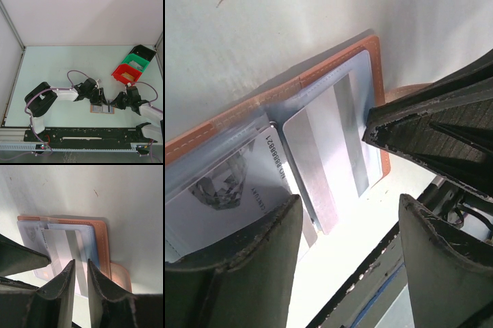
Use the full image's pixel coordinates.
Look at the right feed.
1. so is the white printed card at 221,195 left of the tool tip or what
Yes.
